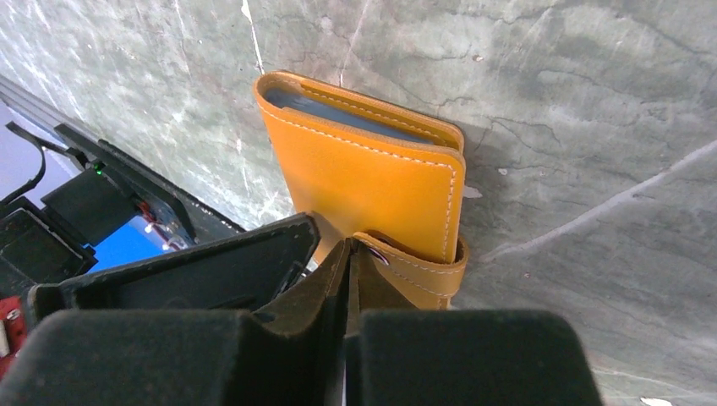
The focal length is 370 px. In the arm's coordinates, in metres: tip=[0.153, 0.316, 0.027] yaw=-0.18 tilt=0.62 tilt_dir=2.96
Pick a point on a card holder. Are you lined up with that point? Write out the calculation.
Card holder: pixel (369, 156)
Going straight down, the gripper lands at: (375, 219)
Offset right in the picture ~ 0.007 m
Offset up in the picture ~ 0.053 m
Picture right, in the arm's axes = (cos(yaw), sin(yaw)) = (cos(-0.18), sin(-0.18)) = (0.984, -0.179)
Picture up, in the arm's axes = (-sin(yaw), cos(yaw)) = (0.179, 0.984)
Move = offset right * picture right + offset up * picture up = 0.007 * (0.984, -0.179) + 0.053 * (0.179, 0.984) = (0.016, 0.051) m
Target = tip + move = (0.153, 0.316) + (0.016, 0.051) = (0.169, 0.367) m
Length of the move = sqrt(0.016**2 + 0.051**2) = 0.053 m
Lined up (within 0.02 m)? 0.053 >= 0.02, so no
